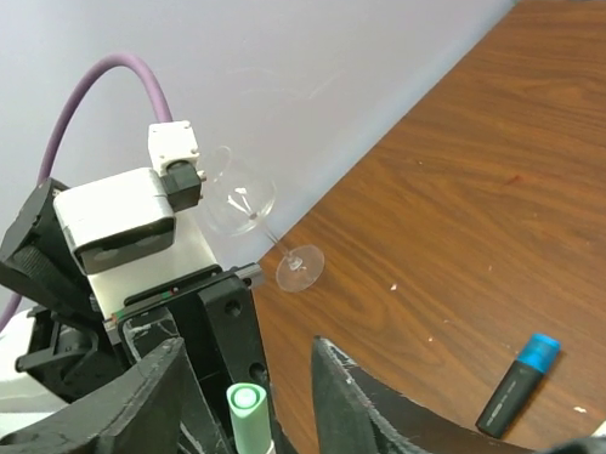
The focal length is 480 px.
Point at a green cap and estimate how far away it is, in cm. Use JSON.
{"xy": [247, 398], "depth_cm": 14.5}
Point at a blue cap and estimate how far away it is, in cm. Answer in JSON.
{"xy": [538, 355], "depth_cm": 43.2}
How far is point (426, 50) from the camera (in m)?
0.736
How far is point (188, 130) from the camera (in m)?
0.208
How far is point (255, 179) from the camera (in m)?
0.719
